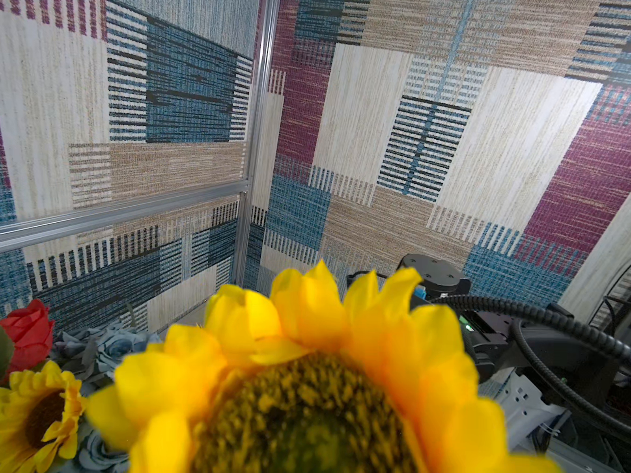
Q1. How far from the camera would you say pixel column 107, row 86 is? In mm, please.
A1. 452 mm

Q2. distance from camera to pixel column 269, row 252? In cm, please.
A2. 95.9 cm

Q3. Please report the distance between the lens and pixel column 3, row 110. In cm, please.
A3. 35.6 cm

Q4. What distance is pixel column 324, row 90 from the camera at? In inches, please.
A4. 28.0 in

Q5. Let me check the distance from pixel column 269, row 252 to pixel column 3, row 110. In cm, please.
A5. 69.1 cm

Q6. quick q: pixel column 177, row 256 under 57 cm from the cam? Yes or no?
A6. no

